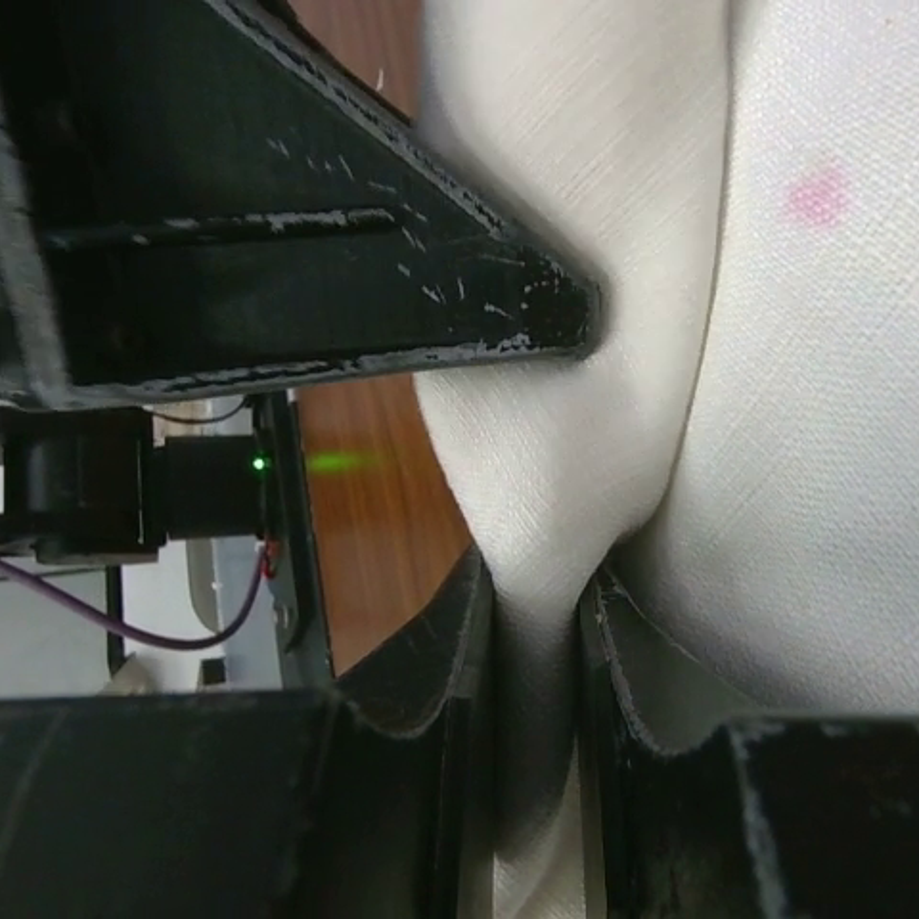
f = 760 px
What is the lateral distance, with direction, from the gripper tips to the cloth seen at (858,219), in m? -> right 0.041 m
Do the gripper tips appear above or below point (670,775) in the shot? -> above
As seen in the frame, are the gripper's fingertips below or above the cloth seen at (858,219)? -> below
